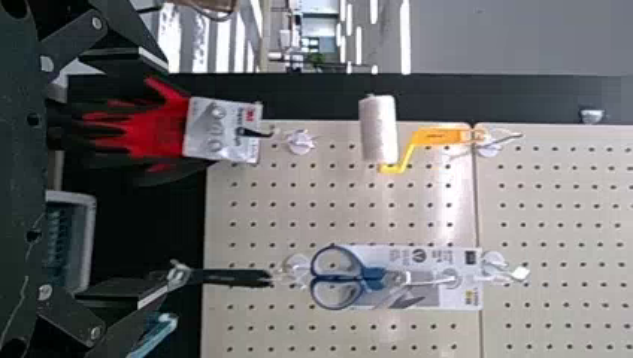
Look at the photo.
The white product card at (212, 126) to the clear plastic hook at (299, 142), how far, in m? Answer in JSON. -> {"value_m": 0.129}
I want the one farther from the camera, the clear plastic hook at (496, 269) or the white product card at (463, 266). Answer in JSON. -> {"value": "clear plastic hook"}
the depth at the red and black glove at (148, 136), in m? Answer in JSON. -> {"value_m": 0.385}
